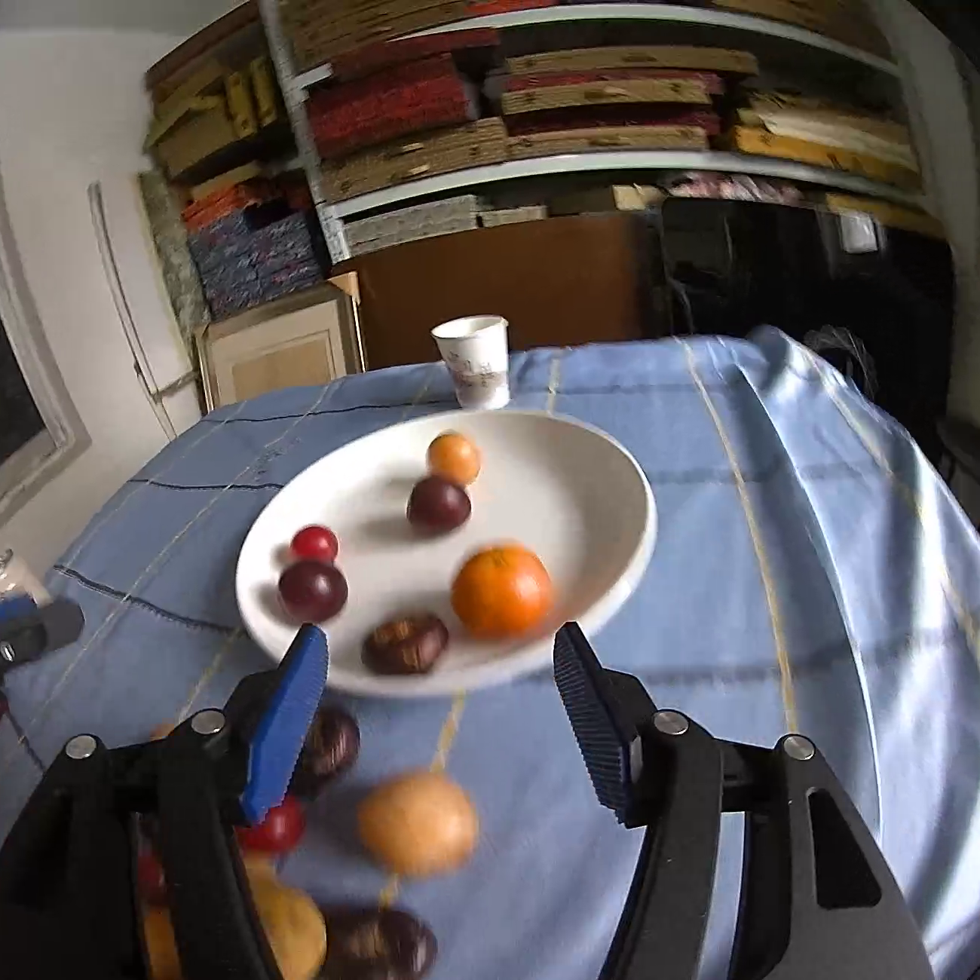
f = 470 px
If a photographer sorted just the dark wrinkled fruit at (408, 644) and the paper cup into near and far layers, would the paper cup go in the background or the foreground? Answer: the background
Would the dark wrinkled fruit at (408, 644) lead if the dark wrinkled fruit at (408, 644) and the paper cup got reeled in toward the camera together? Answer: yes
